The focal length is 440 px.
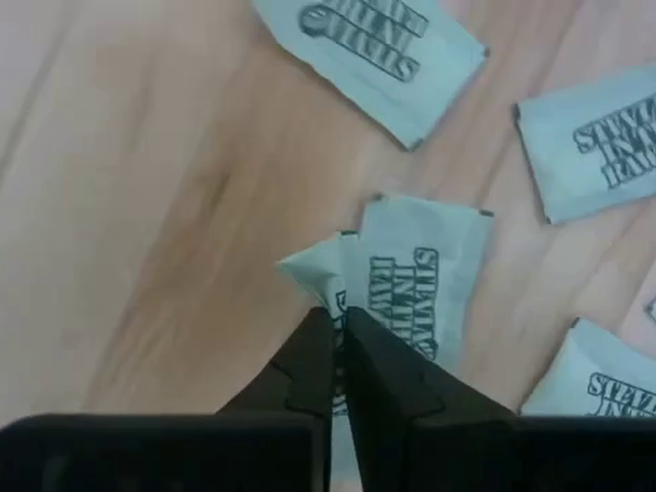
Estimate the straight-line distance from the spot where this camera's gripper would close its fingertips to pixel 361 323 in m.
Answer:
0.016

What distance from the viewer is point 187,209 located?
0.117 m

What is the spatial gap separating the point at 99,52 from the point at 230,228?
5.7cm

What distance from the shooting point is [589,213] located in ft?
0.428

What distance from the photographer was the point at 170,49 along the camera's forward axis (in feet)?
0.370

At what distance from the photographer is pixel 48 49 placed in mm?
109

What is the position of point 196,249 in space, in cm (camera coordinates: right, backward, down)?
(-3.6, -11.9, 0.1)

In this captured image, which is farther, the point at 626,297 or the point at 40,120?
the point at 626,297

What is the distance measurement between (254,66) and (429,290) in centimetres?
7.7

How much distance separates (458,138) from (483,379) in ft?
0.227

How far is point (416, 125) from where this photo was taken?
121 mm

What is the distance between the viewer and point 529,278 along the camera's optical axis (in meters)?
0.130

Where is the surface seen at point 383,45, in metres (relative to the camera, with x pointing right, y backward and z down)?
(0.014, -0.118, -0.053)

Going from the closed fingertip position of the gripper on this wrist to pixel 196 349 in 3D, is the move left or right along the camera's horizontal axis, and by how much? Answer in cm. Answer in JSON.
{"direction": "left", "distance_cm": 3.9}

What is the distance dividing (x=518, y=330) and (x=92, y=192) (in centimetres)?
12.5

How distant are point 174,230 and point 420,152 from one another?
2.76 inches

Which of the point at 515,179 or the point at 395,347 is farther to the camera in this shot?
the point at 515,179

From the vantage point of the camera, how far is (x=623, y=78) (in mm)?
127

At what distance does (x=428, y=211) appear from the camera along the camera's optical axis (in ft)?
0.405

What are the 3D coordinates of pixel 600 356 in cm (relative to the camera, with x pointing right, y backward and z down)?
(7.9, -13.5, 3.2)

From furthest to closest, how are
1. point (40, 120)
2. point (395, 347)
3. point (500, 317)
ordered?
point (500, 317)
point (40, 120)
point (395, 347)

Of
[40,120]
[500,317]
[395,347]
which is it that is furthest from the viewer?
[500,317]

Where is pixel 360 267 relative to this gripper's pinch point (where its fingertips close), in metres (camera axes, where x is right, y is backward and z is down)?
(0.007, -0.014, -0.013)

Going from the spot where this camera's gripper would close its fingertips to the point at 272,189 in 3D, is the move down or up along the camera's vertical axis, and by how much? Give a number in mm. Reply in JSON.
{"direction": "up", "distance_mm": 34}

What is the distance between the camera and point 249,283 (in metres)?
0.121

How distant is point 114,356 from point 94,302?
0.052ft

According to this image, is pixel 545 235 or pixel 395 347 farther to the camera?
pixel 545 235
